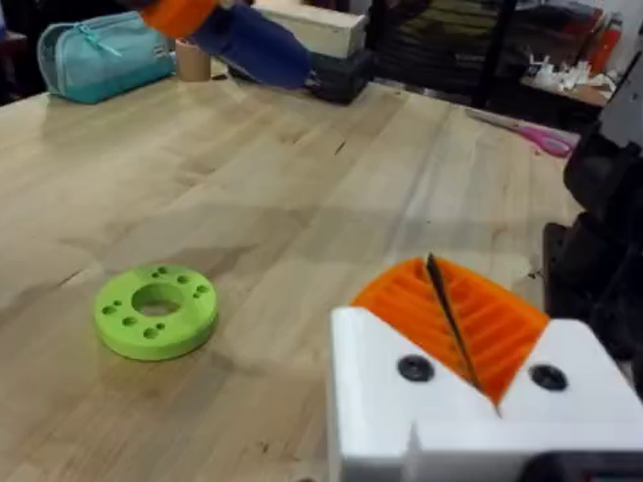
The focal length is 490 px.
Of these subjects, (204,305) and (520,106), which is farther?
(520,106)

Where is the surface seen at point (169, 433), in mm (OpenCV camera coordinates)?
(-93, 118, 295)

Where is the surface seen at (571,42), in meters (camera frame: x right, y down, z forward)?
(1.012, -0.805, 2.005)

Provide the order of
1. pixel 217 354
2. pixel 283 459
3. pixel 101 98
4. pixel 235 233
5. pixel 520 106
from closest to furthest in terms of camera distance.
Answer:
pixel 283 459 < pixel 217 354 < pixel 235 233 < pixel 101 98 < pixel 520 106

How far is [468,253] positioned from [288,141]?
298mm

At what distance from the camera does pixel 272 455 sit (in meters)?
0.29

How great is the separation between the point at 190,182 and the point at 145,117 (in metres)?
0.19

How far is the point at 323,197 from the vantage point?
0.56 meters

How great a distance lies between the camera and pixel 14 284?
376 millimetres

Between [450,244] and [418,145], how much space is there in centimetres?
25.8

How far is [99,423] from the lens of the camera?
0.961ft

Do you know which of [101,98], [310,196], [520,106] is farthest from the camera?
[520,106]

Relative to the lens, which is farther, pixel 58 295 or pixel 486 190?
pixel 486 190

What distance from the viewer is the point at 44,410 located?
0.29 metres

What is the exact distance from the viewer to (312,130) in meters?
0.72

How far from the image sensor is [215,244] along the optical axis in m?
0.46

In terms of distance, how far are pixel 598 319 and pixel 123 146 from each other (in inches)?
21.23

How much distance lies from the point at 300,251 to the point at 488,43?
176.5cm

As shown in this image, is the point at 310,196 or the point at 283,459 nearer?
the point at 283,459

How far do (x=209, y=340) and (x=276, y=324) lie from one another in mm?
54

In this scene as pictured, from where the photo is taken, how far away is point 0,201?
0.46 metres

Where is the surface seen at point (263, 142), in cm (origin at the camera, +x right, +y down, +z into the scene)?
(-7.9, -13.4, 66.2)

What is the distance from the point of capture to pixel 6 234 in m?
0.42
